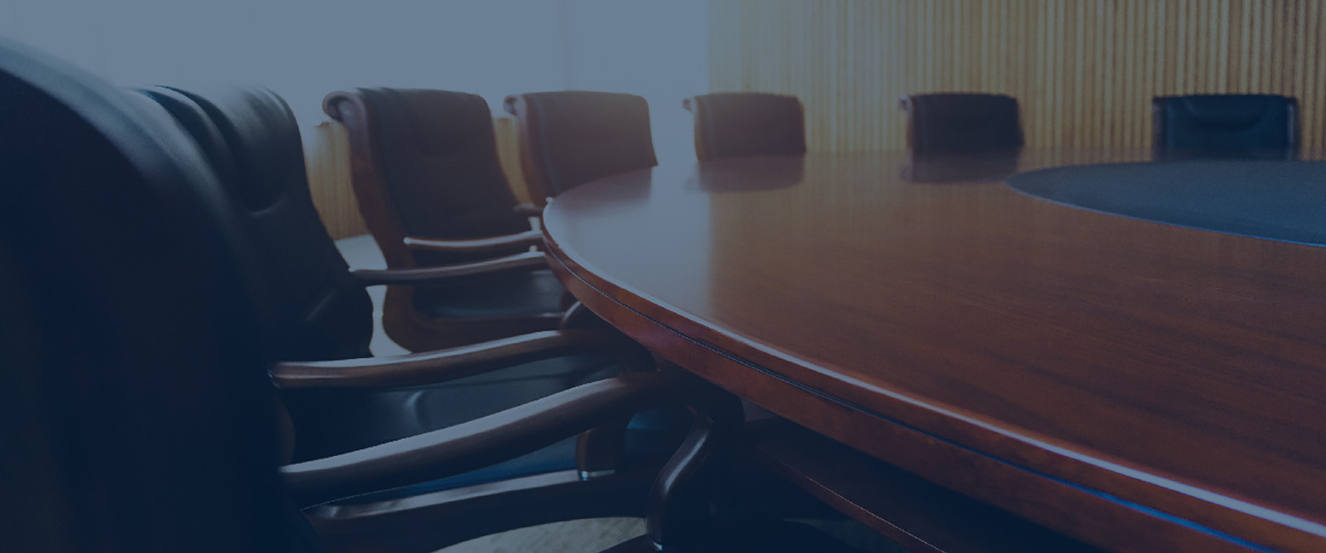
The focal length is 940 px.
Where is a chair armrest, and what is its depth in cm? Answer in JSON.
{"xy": [492, 435], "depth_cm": 105.1}
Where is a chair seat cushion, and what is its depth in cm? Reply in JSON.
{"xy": [494, 296], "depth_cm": 244.9}
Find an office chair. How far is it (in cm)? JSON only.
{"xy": [442, 216], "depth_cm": 249.5}
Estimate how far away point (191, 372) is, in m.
0.864
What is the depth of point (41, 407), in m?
0.809
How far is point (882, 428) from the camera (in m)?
0.765
